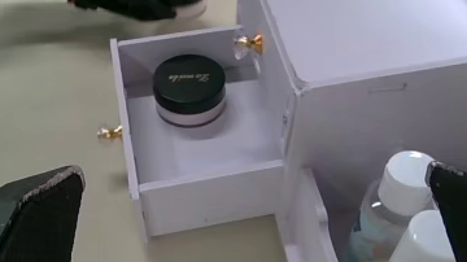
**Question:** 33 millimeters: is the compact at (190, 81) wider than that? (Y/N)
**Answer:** Y

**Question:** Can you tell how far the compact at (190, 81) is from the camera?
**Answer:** That's 36.4 centimeters.

